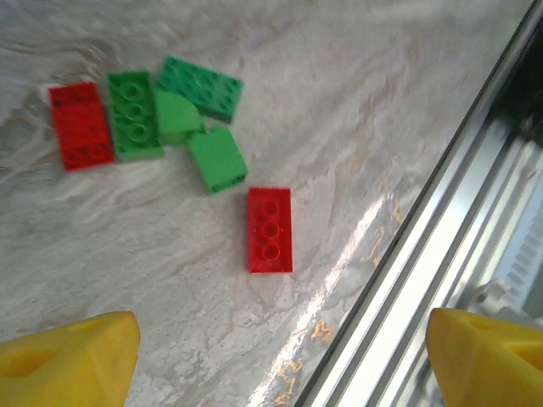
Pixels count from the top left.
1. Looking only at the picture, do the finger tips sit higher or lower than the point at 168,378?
higher
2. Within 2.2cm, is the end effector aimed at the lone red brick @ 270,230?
no
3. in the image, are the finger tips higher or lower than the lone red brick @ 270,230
lower
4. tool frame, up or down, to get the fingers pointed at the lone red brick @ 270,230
down
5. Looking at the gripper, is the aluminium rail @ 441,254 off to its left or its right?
right
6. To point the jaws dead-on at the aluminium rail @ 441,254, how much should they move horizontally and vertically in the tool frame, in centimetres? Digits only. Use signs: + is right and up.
(14.6, -9.8)
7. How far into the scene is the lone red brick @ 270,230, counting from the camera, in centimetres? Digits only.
25.1
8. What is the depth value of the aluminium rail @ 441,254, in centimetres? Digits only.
29.8
